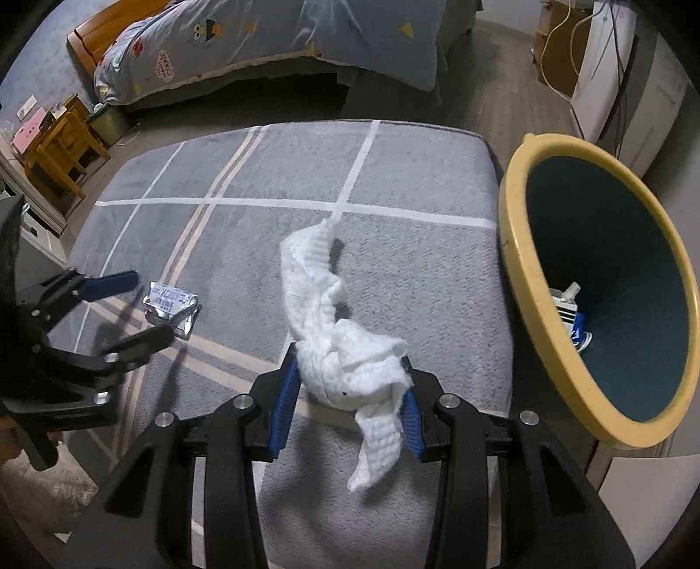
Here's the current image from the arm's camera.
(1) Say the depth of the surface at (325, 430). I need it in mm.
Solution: Approx. 126 mm.
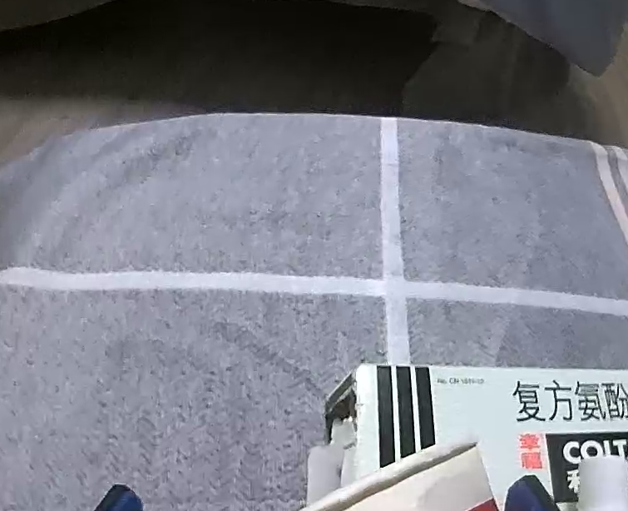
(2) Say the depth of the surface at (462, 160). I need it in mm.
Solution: Approx. 228 mm.
